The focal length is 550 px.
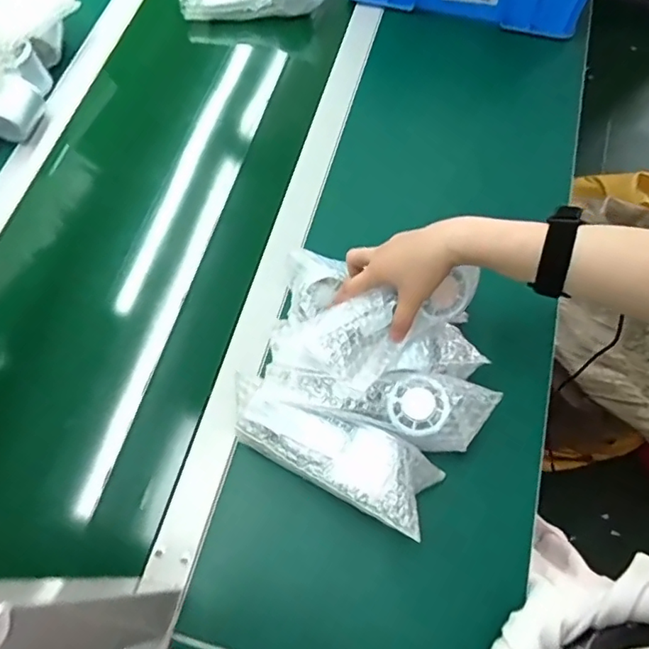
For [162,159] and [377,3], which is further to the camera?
[162,159]

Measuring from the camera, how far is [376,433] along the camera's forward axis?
1.653 ft

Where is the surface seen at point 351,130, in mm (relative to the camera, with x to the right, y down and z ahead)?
(55, -382, 1087)

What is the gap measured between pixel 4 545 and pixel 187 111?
834 millimetres

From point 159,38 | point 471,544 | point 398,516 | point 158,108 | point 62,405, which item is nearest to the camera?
point 398,516

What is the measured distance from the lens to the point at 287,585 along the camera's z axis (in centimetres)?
53.8

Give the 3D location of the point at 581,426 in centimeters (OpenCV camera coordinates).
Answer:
(57.8, 22.9, 123.2)

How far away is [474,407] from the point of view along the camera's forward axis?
0.499 meters

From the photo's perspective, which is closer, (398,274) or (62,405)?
(398,274)

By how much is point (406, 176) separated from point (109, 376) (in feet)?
2.348

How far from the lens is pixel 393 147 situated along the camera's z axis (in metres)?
1.112

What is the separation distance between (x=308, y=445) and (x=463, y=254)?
221 mm

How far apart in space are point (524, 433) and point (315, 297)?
0.256 m

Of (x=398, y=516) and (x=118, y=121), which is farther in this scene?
(x=118, y=121)

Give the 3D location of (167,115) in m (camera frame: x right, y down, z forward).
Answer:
(-0.320, -0.427, 1.141)

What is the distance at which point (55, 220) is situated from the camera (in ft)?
2.922

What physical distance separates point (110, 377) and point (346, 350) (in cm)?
70.0

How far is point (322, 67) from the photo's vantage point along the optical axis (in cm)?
87.0

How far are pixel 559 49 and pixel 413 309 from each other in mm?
573

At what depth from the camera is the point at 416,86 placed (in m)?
0.970

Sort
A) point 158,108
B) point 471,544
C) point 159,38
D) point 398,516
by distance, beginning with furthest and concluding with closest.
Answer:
point 158,108
point 159,38
point 471,544
point 398,516

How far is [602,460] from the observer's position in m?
1.231

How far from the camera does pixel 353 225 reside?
49.92 inches
